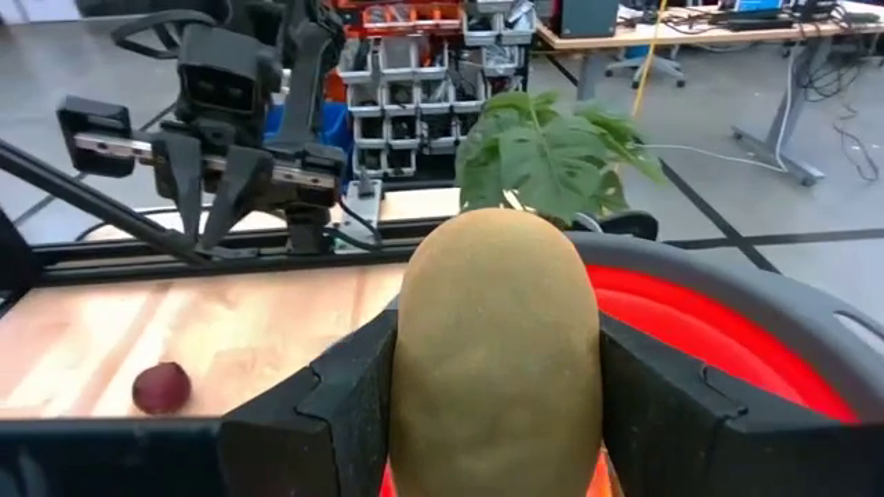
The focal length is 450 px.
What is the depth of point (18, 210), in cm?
248.2
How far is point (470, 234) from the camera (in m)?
0.093
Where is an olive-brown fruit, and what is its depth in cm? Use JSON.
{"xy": [495, 413], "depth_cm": 8.3}
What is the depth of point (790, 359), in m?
0.187
